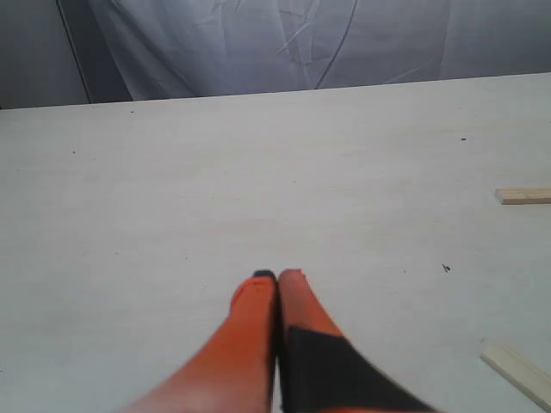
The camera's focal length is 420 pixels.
[request] To get the tool pointing straight at the wooden stick @ x=519, y=370, which way do I go and by how much (mm)? Format: JSON Count right and down as positive.
[reply] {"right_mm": 156, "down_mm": 134}
[request] Along the tool's pointing axis, how far past the tip is the wooden stick @ x=519, y=370 (mm)? Format: JSON
[reply] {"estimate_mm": 115}
